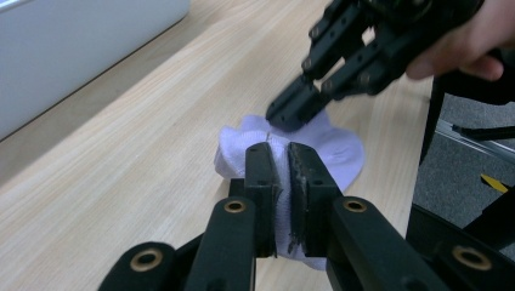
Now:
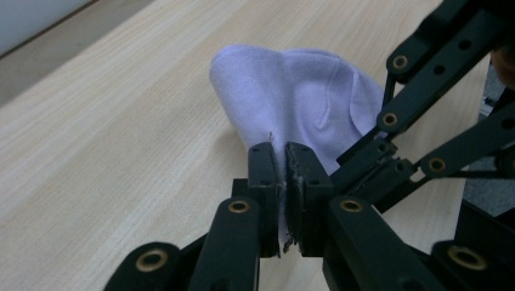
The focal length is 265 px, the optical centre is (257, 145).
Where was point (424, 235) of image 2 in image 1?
hidden
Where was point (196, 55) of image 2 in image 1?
[208, 97]
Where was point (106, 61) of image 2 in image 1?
[139, 103]
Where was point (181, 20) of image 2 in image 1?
[194, 70]
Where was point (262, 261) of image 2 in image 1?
hidden
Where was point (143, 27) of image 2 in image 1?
[166, 76]
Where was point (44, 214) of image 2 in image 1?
[102, 218]
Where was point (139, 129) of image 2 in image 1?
[168, 154]
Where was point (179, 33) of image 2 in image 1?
[193, 80]
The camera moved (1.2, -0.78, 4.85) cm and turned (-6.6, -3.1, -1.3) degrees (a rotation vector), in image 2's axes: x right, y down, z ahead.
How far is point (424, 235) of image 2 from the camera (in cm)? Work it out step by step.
Match in image 1: hidden, so can't triangulate
Depth ≈ 13.8 cm
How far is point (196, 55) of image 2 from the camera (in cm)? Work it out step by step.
Match in image 1: (208, 97)
Lens distortion: small
Corrected for the turn = (208, 97) rotated by (6.6, 3.1, 1.3) degrees = (223, 64)
Disparity in x = 223 - 196 = 27 px
Pixels from centre = 223 - 257 = -34 px
Depth = (focal length · move right - pixels from centre · move ahead) / disparity = (265 · 1.2 - (-34) · 4.85) / 27 = (318 - (-164.9)) / 27 = 482.9 / 27 = 17.9 cm
